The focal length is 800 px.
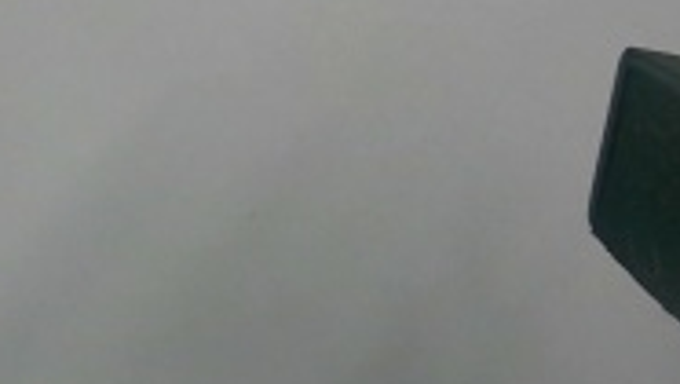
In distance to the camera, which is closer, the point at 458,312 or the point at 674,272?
the point at 674,272

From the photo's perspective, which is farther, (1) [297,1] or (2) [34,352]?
(1) [297,1]

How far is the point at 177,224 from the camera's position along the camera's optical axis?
0.17 metres

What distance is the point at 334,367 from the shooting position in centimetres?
15.6

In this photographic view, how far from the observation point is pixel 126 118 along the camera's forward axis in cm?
18.8

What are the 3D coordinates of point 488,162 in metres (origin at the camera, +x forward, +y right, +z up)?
(0.175, 0.030, 0.007)

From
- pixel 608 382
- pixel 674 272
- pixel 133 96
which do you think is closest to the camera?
pixel 674 272

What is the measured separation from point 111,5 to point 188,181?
62 millimetres

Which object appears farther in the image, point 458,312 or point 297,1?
point 297,1

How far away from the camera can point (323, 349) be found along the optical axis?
0.519ft

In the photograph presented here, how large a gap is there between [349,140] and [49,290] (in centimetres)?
7.4

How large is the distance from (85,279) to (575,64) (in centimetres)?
11.8

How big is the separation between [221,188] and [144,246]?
0.070ft

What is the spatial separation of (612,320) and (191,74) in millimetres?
106

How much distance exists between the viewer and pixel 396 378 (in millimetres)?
155

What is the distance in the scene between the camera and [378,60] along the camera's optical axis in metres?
0.19

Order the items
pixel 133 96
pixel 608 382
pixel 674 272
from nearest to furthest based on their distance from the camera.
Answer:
pixel 674 272, pixel 608 382, pixel 133 96

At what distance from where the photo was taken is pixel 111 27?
20.3 cm

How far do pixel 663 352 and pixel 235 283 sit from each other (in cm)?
7.9

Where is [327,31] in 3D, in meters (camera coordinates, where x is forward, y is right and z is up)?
(0.196, -0.004, 0.040)

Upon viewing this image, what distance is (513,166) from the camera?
0.571 feet

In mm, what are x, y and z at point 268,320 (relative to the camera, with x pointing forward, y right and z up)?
(162, -15, -25)

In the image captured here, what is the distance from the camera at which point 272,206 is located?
0.17 metres
